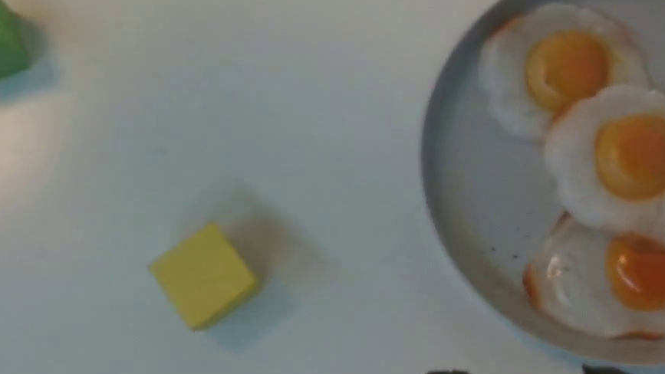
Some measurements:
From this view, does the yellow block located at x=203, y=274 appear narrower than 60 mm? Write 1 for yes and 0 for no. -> 1
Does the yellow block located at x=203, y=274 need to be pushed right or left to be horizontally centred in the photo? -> right
